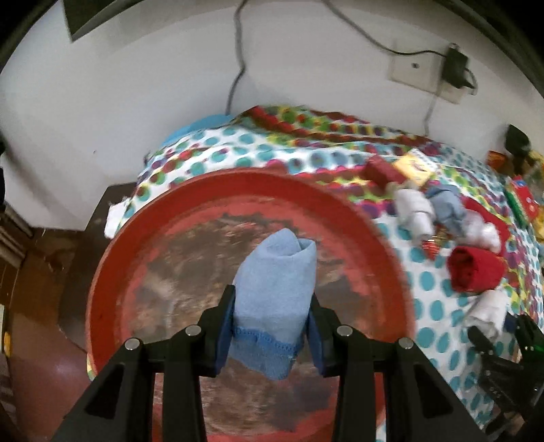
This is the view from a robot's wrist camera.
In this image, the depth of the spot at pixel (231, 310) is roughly 3.8 inches.
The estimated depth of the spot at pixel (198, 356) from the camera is 2.6 inches.
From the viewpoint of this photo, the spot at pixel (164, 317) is 7.4 inches away.
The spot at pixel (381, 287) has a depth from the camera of 7.3 inches.
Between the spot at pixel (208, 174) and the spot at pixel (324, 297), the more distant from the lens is the spot at pixel (208, 174).
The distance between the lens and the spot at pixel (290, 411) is 5.3 inches.
